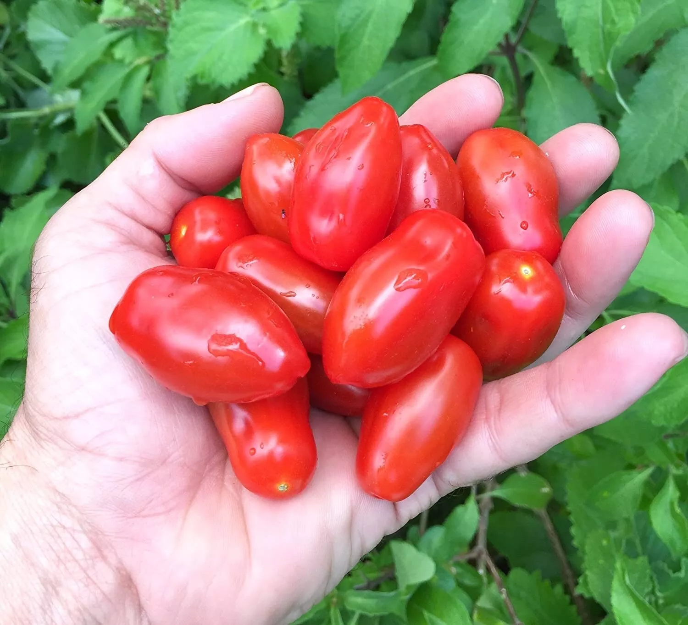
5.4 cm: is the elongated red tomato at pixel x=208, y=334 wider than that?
No.
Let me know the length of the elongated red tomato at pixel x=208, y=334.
~4.4 cm.
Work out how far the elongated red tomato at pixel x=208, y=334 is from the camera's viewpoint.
~21.4 cm.
